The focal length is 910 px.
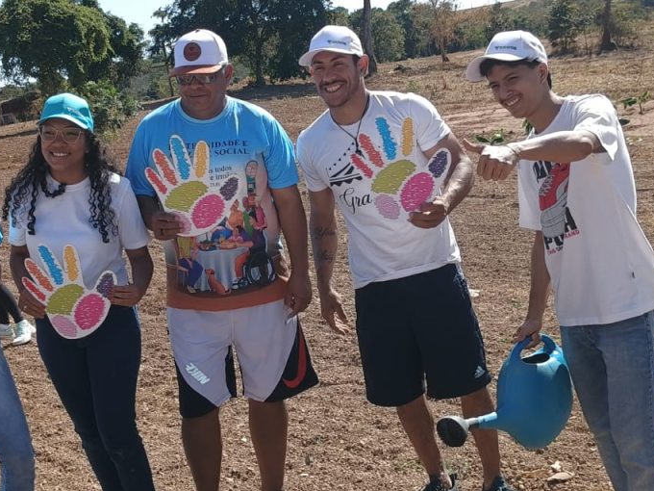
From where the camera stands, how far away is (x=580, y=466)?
4.17 metres

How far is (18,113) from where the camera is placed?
34991 millimetres

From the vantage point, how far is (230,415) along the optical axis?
5166 millimetres

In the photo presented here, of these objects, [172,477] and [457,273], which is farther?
[172,477]

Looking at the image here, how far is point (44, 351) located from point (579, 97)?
2128 millimetres

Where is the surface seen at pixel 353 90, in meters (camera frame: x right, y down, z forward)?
(0.10, -0.60, 3.56)

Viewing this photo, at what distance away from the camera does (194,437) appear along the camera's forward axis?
12.0 feet

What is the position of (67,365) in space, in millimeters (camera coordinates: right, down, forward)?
(-977, 452, 3343)

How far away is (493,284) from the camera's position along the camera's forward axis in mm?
7330

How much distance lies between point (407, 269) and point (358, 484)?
118 cm

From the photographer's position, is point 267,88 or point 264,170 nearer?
point 264,170

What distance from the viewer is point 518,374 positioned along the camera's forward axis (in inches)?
130

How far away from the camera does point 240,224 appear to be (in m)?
3.57

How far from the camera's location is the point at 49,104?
3272 millimetres

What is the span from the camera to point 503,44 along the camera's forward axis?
3029mm

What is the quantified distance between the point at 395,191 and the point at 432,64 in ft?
111

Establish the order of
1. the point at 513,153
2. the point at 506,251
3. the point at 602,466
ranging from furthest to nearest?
the point at 506,251
the point at 602,466
the point at 513,153

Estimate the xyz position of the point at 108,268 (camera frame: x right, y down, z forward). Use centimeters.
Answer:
(-82, 8, 335)

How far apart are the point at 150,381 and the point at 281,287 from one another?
2.53 m

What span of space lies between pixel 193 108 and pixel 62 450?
236 centimetres

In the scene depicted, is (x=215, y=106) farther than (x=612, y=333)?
Yes

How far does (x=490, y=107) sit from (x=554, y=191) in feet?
58.9

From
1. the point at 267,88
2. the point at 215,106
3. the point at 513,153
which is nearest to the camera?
the point at 513,153
